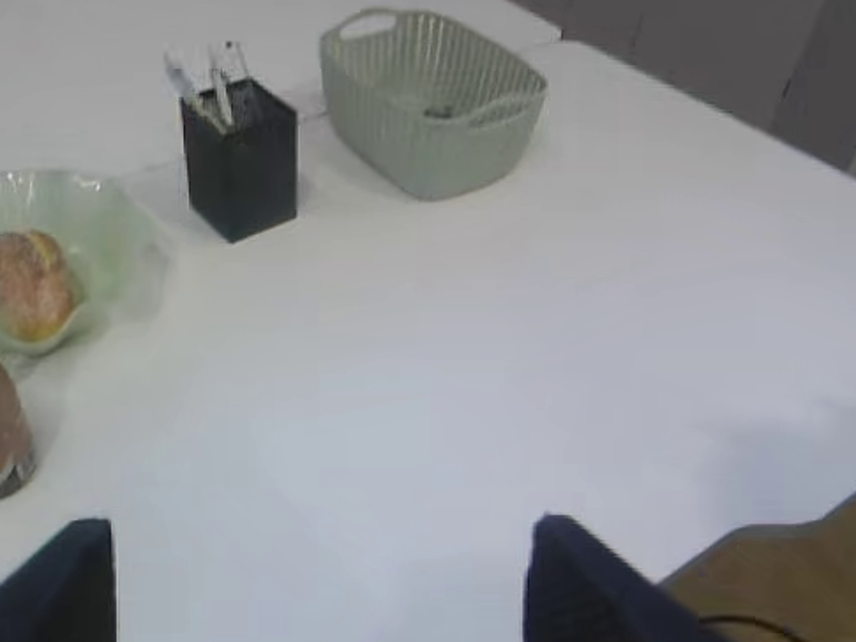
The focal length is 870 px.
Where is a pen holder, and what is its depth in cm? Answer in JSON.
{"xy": [242, 163], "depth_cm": 70.8}
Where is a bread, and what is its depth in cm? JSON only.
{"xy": [23, 268], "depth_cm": 63.1}
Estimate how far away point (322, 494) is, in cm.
56.3
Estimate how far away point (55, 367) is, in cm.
64.4
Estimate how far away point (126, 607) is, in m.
0.51
